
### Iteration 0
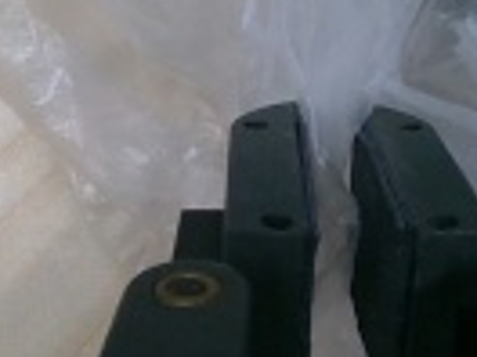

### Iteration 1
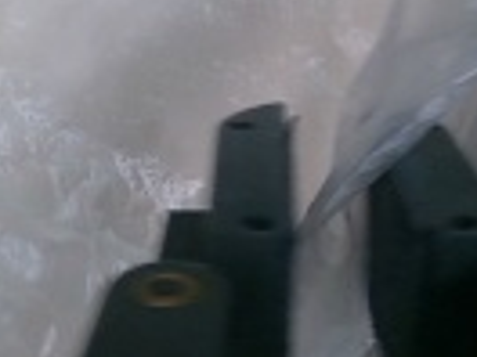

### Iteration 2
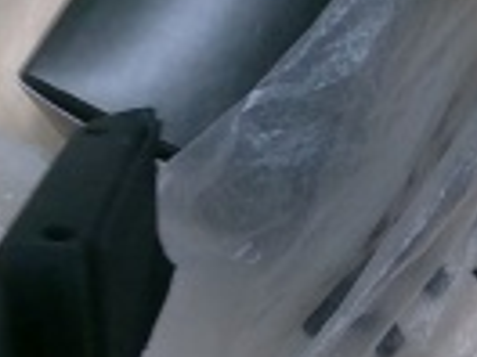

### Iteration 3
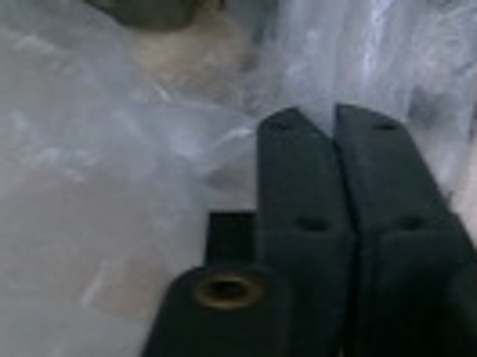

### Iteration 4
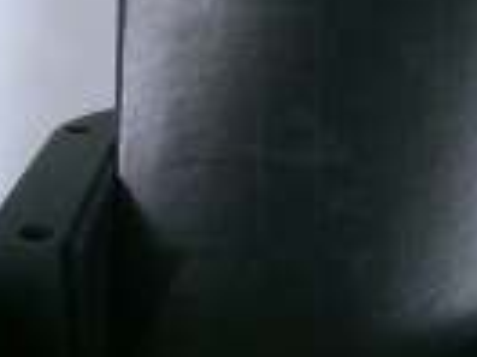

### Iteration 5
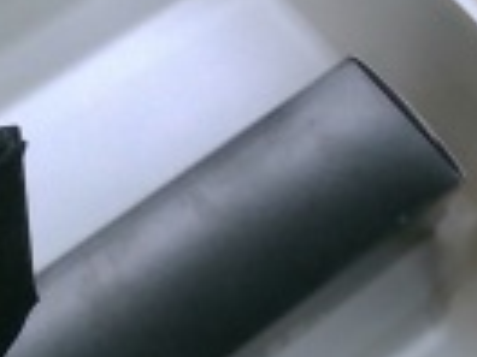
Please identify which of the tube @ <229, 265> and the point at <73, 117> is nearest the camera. For the tube @ <229, 265> versus the point at <73, 117>, closer to the camera is the tube @ <229, 265>.
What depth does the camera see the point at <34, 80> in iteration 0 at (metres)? As far as I can tell, the point at <34, 80> in iteration 0 is 0.121 metres from the camera.
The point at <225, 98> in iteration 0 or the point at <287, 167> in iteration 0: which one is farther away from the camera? Of the point at <225, 98> in iteration 0 and the point at <287, 167> in iteration 0, the one farther from the camera is the point at <225, 98> in iteration 0.
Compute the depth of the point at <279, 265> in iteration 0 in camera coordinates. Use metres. Relative to the camera, the point at <279, 265> in iteration 0 sits at a depth of 0.080 metres.
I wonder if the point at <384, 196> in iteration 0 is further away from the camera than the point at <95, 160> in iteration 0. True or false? false
